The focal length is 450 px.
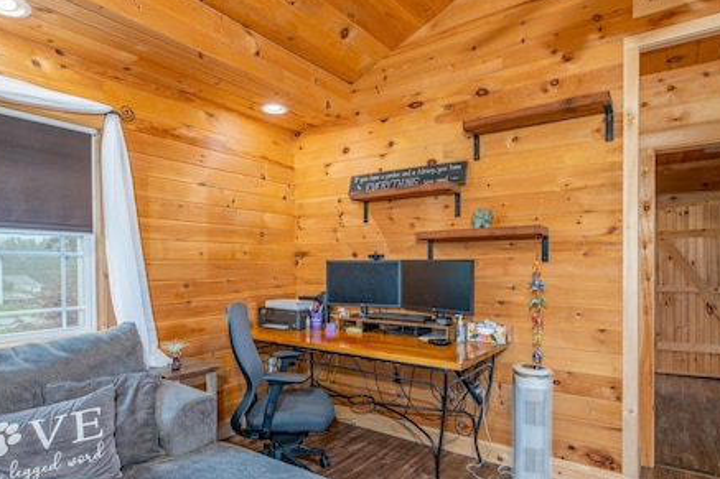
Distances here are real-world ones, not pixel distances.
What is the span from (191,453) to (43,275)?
1445 millimetres

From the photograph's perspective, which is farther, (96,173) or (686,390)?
(686,390)

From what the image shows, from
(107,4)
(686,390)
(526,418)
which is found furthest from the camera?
(686,390)

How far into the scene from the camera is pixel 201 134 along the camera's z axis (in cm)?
323

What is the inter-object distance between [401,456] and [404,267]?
50.1 inches

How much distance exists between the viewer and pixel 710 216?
17.4 ft

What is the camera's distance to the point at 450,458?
2.97 metres

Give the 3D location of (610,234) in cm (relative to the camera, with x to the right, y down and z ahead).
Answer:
(141, -2, 269)

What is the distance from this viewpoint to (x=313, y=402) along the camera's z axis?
2529mm

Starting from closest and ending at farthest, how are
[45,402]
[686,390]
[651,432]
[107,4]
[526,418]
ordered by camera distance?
[45,402]
[107,4]
[526,418]
[651,432]
[686,390]

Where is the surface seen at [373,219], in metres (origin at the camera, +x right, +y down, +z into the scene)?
(0.09, -0.15, 3.58)

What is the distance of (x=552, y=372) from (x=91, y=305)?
2.82 m

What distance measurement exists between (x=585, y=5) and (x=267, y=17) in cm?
187

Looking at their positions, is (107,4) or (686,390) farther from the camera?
(686,390)

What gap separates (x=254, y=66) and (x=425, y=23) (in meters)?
1.37

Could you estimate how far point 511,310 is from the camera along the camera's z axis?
2.95 meters

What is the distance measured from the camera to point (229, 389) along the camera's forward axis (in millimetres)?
3269

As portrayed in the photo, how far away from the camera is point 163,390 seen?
2.00 m

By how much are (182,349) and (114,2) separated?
2.07 metres

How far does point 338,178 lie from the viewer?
12.4 feet

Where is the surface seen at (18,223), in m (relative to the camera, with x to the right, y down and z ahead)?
(-1.82, -0.09, 2.24)

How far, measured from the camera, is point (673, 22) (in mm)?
2617

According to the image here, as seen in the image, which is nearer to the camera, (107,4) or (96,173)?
(107,4)
